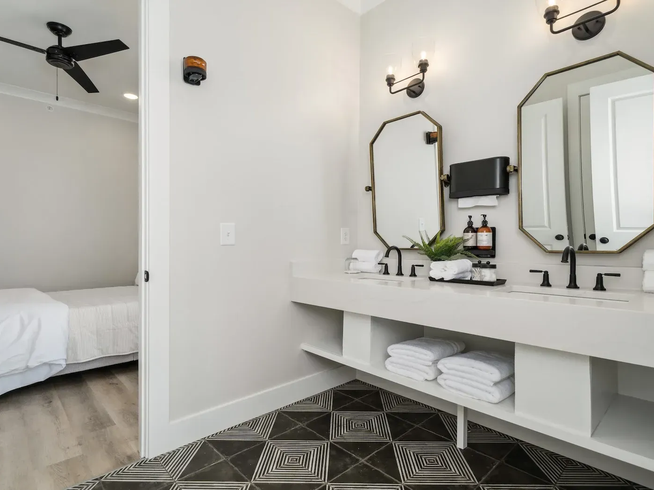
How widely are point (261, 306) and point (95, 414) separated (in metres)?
1.19

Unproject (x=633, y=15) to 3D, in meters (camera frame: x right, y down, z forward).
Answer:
(1.30, -0.98, 1.51)

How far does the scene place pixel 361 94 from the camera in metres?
2.68

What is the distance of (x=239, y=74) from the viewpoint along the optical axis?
2.05m

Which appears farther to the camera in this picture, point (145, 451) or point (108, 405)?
point (108, 405)

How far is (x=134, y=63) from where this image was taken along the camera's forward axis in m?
3.42

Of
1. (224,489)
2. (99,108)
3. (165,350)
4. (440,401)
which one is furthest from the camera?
(99,108)

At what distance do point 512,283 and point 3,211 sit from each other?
4868 millimetres

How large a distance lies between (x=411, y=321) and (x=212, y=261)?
1.05 metres

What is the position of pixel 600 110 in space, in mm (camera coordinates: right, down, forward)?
(1199, -588, 1565)

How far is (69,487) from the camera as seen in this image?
1565 mm

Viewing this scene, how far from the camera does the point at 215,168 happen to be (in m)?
1.95

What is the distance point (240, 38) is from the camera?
205 centimetres

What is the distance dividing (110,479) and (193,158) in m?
1.46

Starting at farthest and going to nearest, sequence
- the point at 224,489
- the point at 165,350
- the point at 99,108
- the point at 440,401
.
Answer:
the point at 99,108, the point at 440,401, the point at 165,350, the point at 224,489

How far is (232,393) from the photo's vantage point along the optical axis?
2033mm

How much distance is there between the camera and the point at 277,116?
2.23 m

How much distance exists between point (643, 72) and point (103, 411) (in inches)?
129

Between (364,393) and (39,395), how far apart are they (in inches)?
86.1

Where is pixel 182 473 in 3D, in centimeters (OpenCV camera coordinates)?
(-61, 98, 162)

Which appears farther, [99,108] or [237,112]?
[99,108]

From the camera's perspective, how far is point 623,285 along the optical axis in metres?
1.52

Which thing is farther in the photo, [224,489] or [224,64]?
[224,64]
